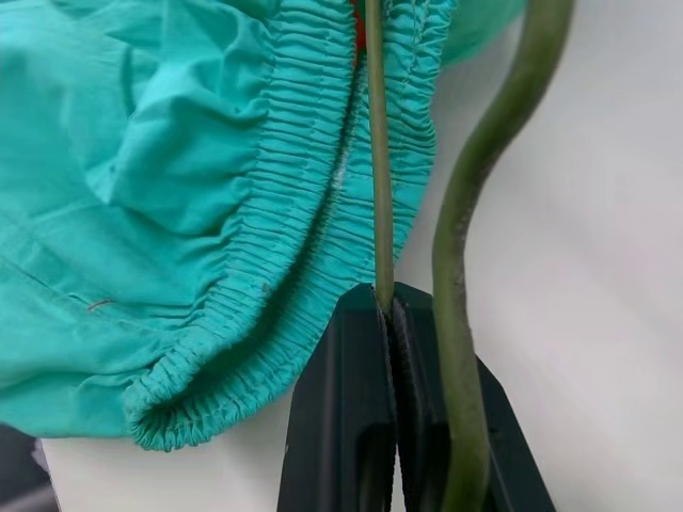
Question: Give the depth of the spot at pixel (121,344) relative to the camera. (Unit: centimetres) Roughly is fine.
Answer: 11 centimetres

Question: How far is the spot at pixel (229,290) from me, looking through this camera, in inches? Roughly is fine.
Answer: 4 inches

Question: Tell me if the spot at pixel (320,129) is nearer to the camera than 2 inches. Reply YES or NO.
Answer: NO

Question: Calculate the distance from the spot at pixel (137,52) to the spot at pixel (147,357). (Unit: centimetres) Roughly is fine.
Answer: 8 centimetres

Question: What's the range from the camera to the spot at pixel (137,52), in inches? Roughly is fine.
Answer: 4 inches

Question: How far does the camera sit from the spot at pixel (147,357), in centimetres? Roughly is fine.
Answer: 10 centimetres

